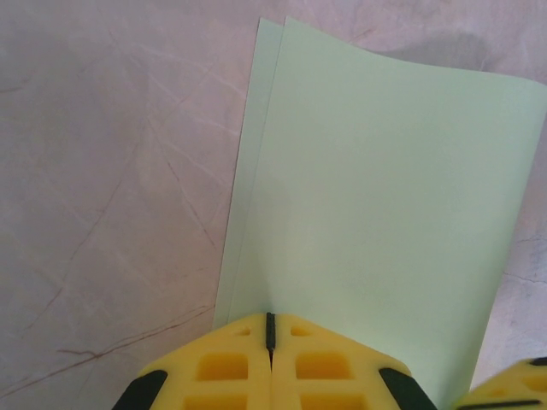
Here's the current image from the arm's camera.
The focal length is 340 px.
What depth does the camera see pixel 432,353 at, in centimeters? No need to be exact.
14 cm.

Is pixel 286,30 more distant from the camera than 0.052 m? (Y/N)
Y.

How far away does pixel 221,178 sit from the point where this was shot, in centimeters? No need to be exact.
8 cm.

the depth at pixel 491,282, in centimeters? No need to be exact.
16 cm.

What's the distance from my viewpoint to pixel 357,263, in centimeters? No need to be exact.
11 cm.

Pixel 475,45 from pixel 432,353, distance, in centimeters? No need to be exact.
12 cm.

